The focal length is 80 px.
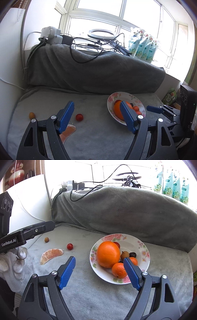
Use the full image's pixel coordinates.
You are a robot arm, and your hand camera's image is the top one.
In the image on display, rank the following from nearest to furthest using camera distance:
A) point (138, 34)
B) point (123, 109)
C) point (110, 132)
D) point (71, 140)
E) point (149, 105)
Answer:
point (123, 109), point (71, 140), point (110, 132), point (149, 105), point (138, 34)

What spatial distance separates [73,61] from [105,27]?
3.080 ft

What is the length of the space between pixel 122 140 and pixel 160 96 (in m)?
0.72

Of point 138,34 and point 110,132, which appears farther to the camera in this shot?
point 138,34

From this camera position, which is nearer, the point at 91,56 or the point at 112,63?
the point at 91,56

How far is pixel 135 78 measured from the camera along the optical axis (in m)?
0.35

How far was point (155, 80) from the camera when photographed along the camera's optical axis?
383 mm

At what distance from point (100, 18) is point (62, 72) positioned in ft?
2.94

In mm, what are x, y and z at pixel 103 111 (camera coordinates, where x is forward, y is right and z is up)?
(277, 25, -113)

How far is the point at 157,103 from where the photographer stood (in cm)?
36.1

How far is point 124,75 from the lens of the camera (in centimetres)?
31.3

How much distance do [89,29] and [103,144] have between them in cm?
74.3

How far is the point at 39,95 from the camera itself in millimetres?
252

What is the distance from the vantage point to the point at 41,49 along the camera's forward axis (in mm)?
207

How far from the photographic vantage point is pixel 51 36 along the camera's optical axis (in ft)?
0.70

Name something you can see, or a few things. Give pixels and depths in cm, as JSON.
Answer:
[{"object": "grey cloth", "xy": [98, 135], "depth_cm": 19.0}]

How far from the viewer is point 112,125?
0.749ft

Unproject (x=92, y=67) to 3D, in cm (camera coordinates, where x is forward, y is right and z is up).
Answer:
(25.5, -1.7, 4.9)
